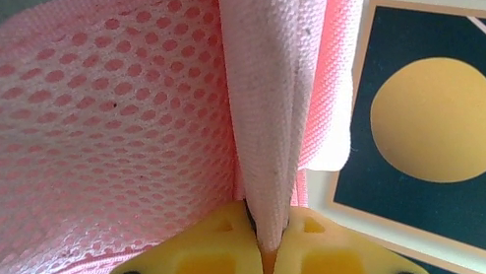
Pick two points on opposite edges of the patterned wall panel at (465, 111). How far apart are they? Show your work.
True size ≈ 33.2 cm
Endpoints: (451, 248), (476, 12)
Size in the image = √((476 − 451)² + (248 − 12)²) = 237 px
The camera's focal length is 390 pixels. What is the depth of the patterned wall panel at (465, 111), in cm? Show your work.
Depth = focal length × true size ÷ size in the image = 390 × 33.2 ÷ 237 = 54.6 cm
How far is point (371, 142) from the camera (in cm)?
58.2
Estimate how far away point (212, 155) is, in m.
0.093
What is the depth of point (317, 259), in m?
0.070
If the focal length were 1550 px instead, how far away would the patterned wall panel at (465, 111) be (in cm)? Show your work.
Depth = focal length × true size ÷ size in the image = 1550 × 33.2 ÷ 237 = 217.1 cm
